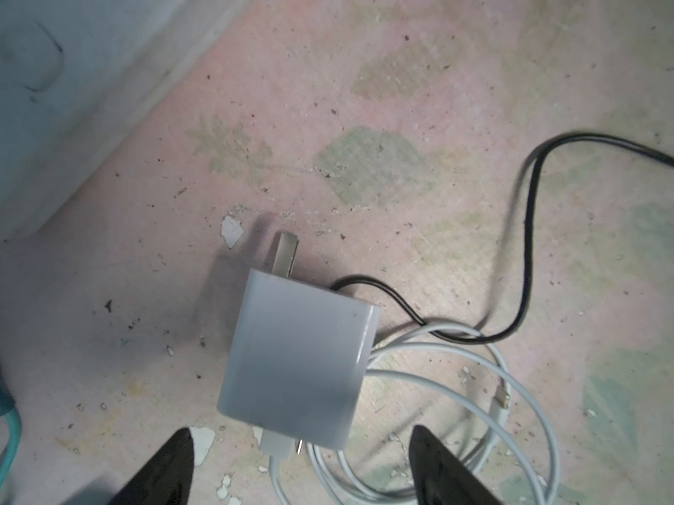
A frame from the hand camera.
Input: What's the distance between pixel x=476, y=418 and pixel x=421, y=115? (Unit: inches)
Output: 5.3 in.
Input: Give the depth of pixel x=269, y=481 relative to the camera. (Unit: inches)
Output: 5.2 in.
Input: Estimate the camera's range to pixel x=421, y=115. (Unit: inches)
Output: 4.8 in.
Input: Checking: how far is pixel x=114, y=440 from my camera right now? (Unit: inches)
Output: 4.6 in.
